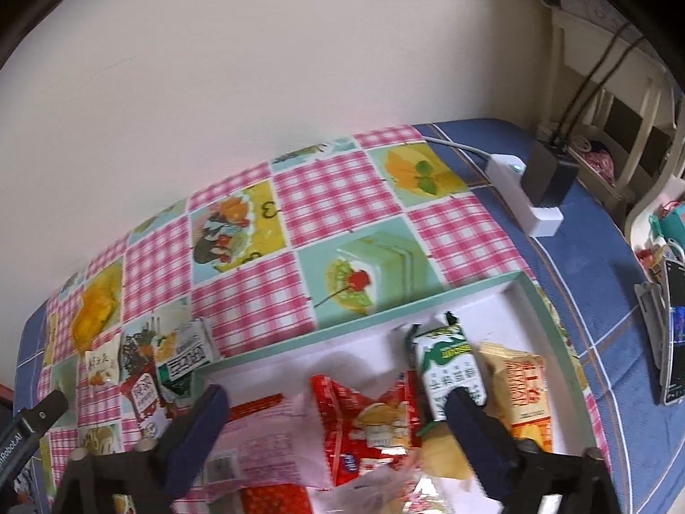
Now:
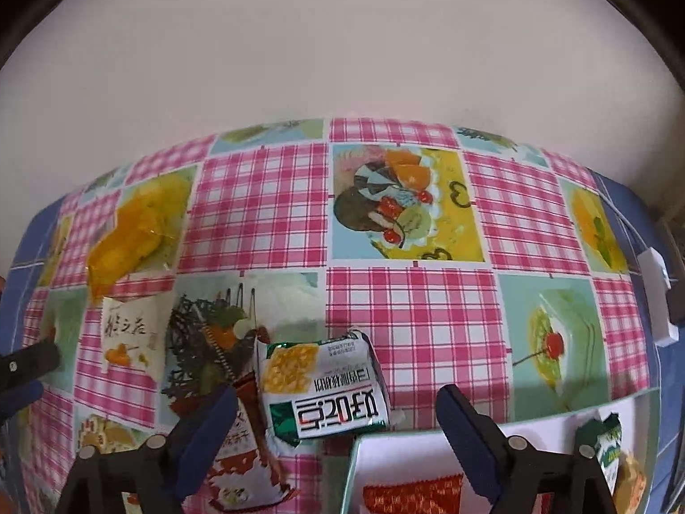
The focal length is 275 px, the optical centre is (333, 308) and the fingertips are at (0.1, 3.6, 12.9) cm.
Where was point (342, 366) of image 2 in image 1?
[187, 337]
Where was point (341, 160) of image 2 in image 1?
[195, 223]
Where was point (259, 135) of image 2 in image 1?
[153, 223]
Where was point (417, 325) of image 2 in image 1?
[240, 304]
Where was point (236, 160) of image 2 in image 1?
[142, 244]
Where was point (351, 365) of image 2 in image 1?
[191, 334]
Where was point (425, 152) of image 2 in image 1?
[245, 191]
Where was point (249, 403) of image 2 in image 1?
[153, 374]
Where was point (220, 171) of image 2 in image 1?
[135, 255]
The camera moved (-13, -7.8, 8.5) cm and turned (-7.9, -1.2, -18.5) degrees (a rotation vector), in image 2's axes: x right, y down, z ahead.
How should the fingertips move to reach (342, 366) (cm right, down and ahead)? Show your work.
Same point in image 1: (187, 337)
Lens distortion: too large to triangulate
Depth by eye ≈ 14.1 cm
Right of the camera = (x - centre x) * depth / focal length = (342 - 333) * 14.1 / 275 = 0.5 cm
Down from the camera = (y - centre y) * depth / focal length = (366 - 308) * 14.1 / 275 = 3.0 cm
From the fingertips = (right, down, depth) - fingertips = (0.5, 3.0, 14.1) - (0.1, 3.6, 12.9) = (0.4, -0.6, 1.2) cm
If I closed now, would that point be between the fingertips? maybe
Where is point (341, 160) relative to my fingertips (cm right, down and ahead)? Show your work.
Same point in image 1: (195, 223)
Lens distortion: too large to triangulate
Depth by eye ≈ 21.4 cm
Right of the camera ≈ 0.6 cm
Down from the camera ≈ -12.8 cm
From the fingertips = (right, down, depth) - fingertips = (0.6, -12.8, 21.4) - (0.1, 3.6, 12.9) = (0.5, -16.4, 8.5) cm
If I closed now, would that point be between the fingertips? no
